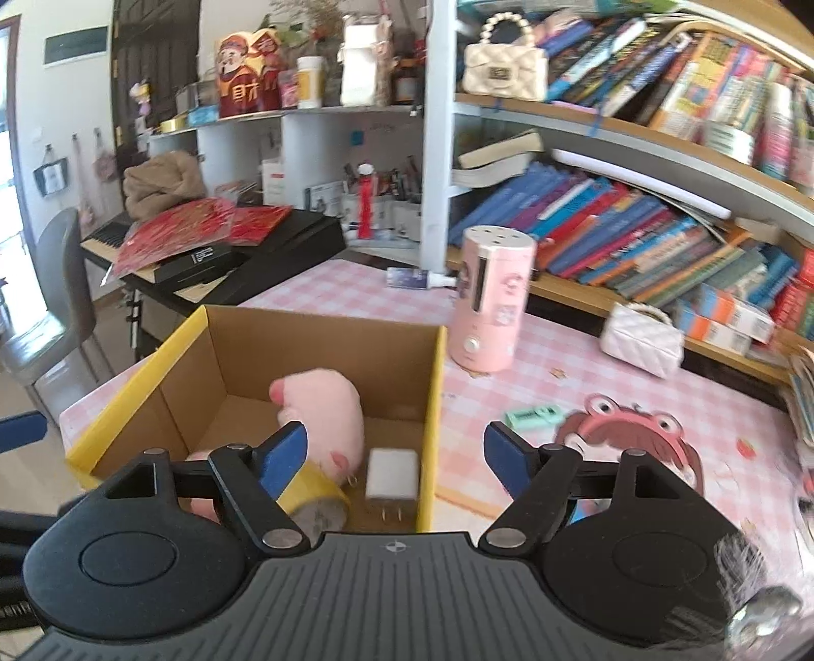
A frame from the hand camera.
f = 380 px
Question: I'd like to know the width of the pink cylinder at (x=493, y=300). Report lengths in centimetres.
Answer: I'd put it at 7.8 centimetres.

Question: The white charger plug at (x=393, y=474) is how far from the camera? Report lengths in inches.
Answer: Estimated at 11.6 inches.

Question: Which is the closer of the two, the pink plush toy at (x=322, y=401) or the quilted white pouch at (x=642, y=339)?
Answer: The nearer one is the pink plush toy.

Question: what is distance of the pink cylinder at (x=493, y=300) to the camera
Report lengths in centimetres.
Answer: 39.5 centimetres or so.

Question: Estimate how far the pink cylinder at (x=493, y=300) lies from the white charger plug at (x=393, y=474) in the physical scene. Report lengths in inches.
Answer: They're about 8.3 inches apart.

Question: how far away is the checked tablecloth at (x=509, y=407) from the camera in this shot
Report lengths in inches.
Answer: The depth is 15.9 inches.

